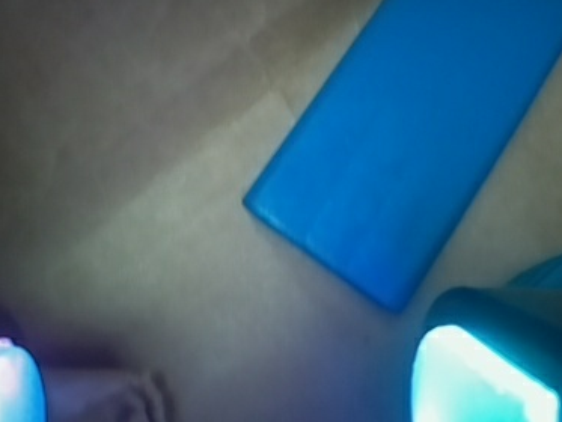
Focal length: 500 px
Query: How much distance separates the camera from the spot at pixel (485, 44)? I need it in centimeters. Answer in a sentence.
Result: The spot at pixel (485, 44) sits 8.4 centimetres from the camera.
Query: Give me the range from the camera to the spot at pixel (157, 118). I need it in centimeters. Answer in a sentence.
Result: The spot at pixel (157, 118) sits 9.0 centimetres from the camera.
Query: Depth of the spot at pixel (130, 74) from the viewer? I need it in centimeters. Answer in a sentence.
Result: The scene depth at the spot at pixel (130, 74) is 8.4 centimetres.
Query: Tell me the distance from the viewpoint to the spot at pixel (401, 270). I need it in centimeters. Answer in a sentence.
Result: The estimated depth of the spot at pixel (401, 270) from the camera is 7.9 centimetres.
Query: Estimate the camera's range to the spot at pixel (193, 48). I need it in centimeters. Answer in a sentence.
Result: The distance from the camera to the spot at pixel (193, 48) is 8.8 centimetres.
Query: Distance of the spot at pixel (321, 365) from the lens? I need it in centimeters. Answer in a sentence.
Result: The spot at pixel (321, 365) lies at roughly 8.9 centimetres from the camera.
